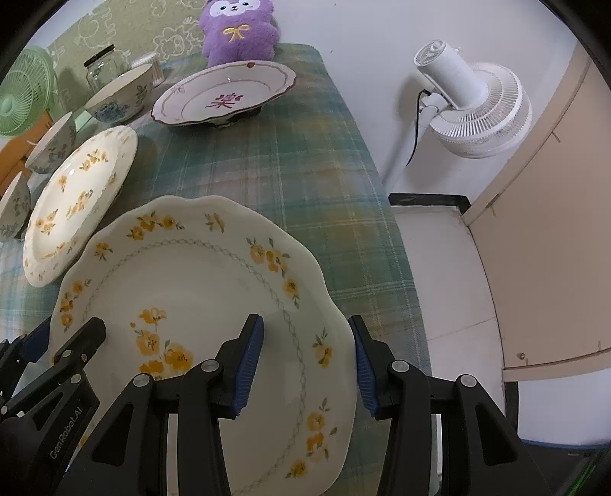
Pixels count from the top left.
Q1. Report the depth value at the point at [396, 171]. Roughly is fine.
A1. 0.59 m

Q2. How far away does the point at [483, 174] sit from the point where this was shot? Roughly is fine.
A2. 0.80 m

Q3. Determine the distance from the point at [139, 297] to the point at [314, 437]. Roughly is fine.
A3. 0.14 m

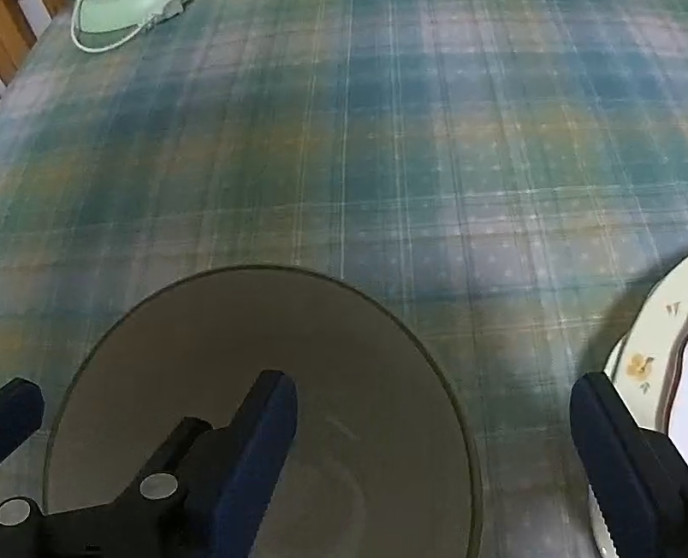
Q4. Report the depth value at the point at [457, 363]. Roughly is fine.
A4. 0.23 m

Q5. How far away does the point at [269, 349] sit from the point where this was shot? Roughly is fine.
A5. 0.14 m

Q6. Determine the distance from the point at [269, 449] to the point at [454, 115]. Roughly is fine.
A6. 0.26 m

